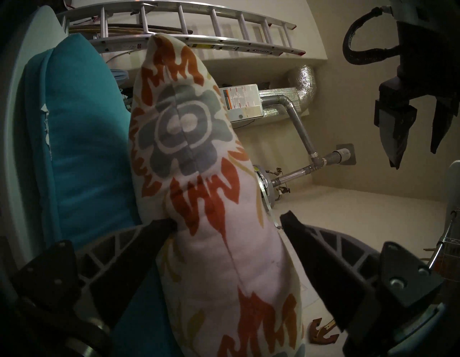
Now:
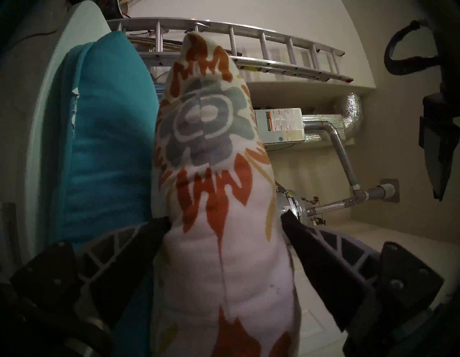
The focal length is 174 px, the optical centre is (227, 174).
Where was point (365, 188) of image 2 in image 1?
[323, 155]
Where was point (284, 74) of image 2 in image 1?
[238, 50]
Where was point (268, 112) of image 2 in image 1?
[225, 90]
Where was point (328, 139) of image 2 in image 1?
[284, 112]
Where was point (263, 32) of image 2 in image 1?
[213, 9]
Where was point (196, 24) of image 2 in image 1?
[142, 5]
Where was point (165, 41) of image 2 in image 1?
[109, 25]
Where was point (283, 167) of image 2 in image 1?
[246, 143]
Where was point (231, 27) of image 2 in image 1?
[180, 4]
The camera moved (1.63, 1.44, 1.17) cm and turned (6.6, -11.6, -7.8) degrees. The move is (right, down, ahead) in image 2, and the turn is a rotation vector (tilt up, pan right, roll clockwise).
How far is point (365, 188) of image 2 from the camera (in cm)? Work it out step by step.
In image 1: (323, 155)
Lens distortion: too large to triangulate
Depth ≈ 222.4 cm
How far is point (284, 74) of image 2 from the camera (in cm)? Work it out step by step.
In image 1: (238, 50)
Lens distortion: too large to triangulate
Depth ≈ 156.6 cm
